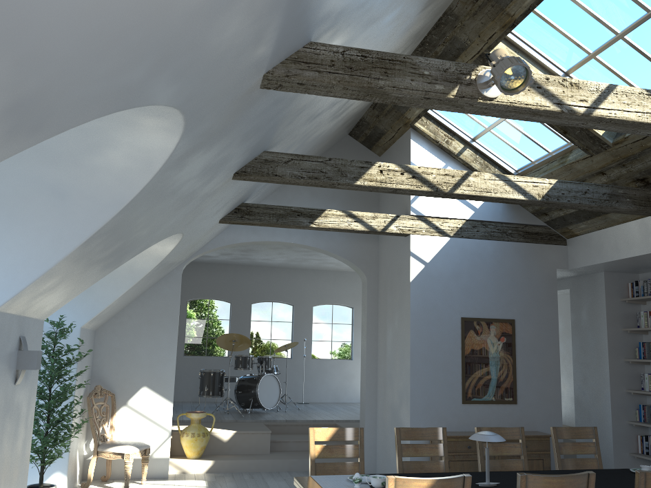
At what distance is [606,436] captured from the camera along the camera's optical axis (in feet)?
25.9

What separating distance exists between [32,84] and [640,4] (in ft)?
15.7

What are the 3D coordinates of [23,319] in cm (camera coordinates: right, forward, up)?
(-208, 422, -52)

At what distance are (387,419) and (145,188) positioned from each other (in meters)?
5.45

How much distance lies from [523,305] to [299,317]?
6.66 meters

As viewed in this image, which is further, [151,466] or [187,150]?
[151,466]

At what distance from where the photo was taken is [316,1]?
2.89m

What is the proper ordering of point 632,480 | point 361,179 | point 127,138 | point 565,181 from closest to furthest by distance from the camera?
point 127,138, point 632,480, point 361,179, point 565,181

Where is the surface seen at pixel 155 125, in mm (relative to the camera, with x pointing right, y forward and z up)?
(-864, 3108, 601)

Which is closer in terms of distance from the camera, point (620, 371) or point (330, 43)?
point (330, 43)

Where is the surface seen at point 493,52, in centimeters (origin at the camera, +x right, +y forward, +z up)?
(96, 349, 109)

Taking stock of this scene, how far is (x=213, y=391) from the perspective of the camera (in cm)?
1071

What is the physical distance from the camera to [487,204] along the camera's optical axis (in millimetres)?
7920

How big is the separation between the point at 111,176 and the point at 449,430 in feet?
17.6

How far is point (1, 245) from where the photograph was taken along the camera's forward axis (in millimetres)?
3582

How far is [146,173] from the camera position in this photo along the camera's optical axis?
138 inches

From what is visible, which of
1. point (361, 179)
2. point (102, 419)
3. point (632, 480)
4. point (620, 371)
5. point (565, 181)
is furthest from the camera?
point (620, 371)

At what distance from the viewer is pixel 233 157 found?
4649 mm

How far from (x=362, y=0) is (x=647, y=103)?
1.95 m

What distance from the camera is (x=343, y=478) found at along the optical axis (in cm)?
432

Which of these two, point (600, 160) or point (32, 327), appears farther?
point (600, 160)

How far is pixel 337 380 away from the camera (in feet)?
44.6

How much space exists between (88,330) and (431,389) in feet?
13.5
